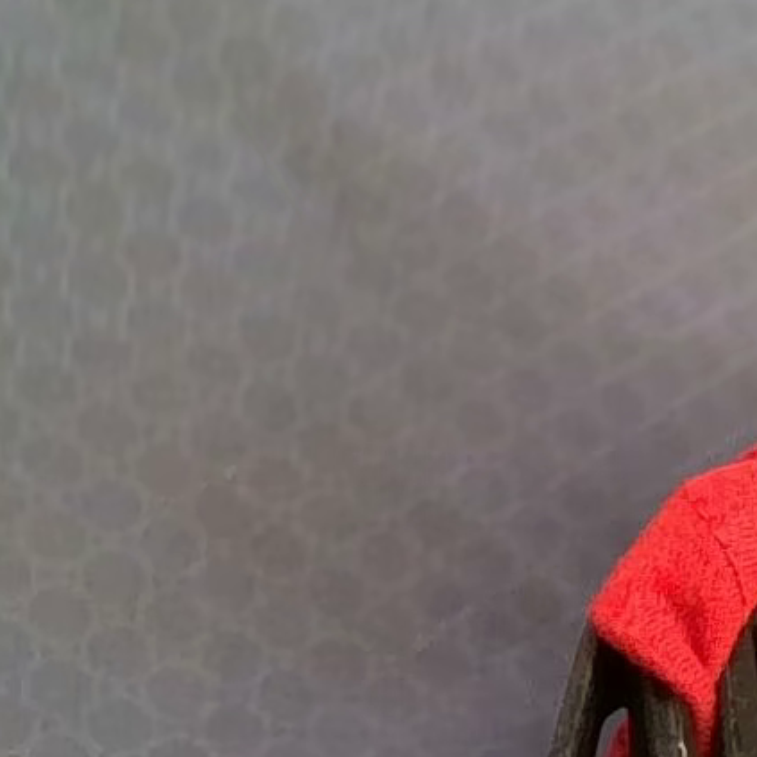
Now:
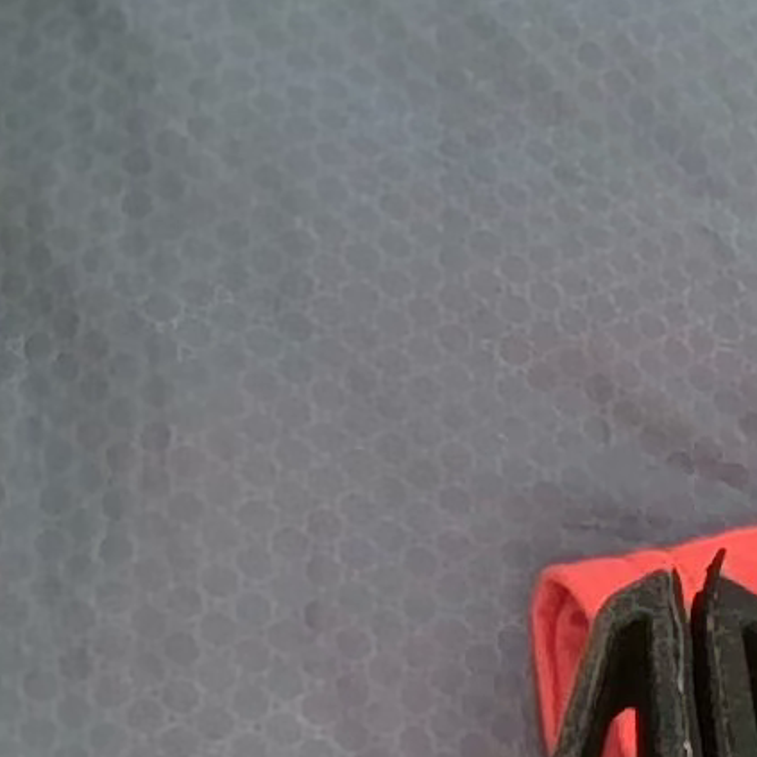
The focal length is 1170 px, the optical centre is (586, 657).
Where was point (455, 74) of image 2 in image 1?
[400, 592]
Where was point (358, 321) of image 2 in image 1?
out of view
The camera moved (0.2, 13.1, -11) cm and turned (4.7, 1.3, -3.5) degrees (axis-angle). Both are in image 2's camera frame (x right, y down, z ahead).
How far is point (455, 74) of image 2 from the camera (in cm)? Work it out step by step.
Same point in image 1: (400, 592)
Lens distortion: small
Without the rotation = (400, 592) rotated by (-4.7, -1.3, 3.5) degrees = (374, 676)
Shift in y = 676 - 74 = 602 px
Pixels from centre = 676 - 657 = 19 px
Depth = (focal length * move down - pixels from centre * move ahead) / shift = (1170 * 13.1 - 19 * (-11)) / 602 = (15327 - (-209)) / 602 = 15536 / 602 = 25.8 cm
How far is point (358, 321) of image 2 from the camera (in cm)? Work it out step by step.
Same point in image 1: out of view, so can't triangulate
Depth ≈ 24.1 cm
